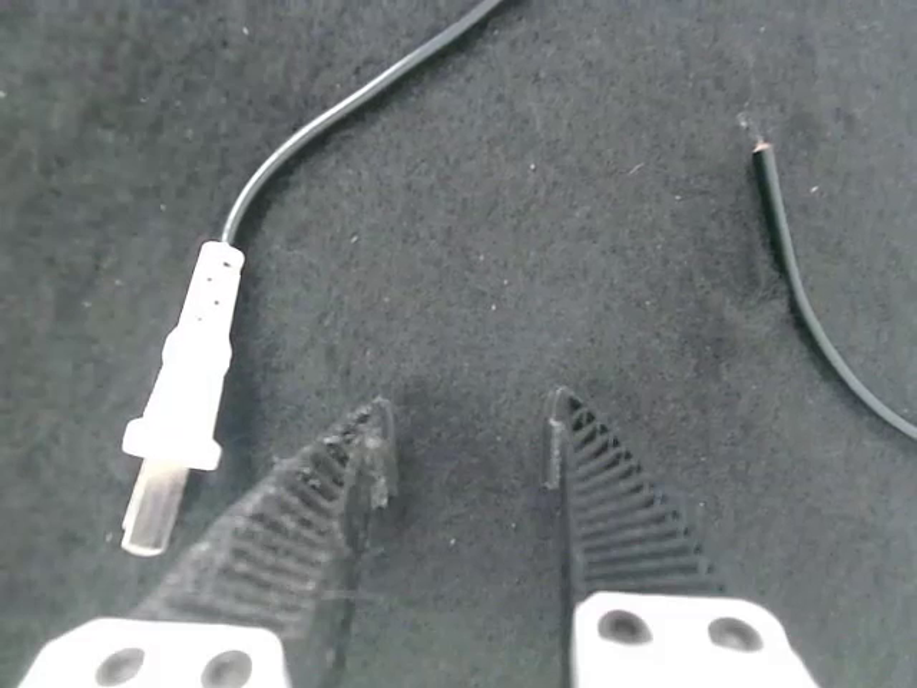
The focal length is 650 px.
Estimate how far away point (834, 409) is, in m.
0.154
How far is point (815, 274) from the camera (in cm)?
15.0
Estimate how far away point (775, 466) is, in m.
0.152
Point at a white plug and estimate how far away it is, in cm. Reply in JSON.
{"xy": [174, 440], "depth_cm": 11.1}
